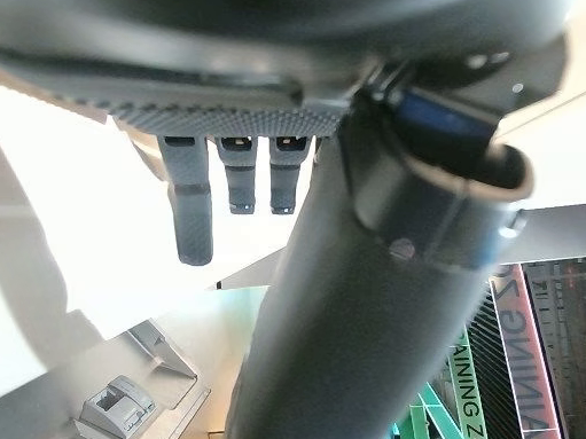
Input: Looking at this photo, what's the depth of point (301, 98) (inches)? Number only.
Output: 2.5
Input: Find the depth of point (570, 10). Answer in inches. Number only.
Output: 2.2
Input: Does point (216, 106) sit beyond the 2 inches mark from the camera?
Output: yes
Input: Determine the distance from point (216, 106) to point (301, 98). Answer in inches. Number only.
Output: 0.7
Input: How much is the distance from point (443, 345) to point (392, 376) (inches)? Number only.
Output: 0.5
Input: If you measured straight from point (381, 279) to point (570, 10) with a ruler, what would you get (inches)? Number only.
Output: 2.0
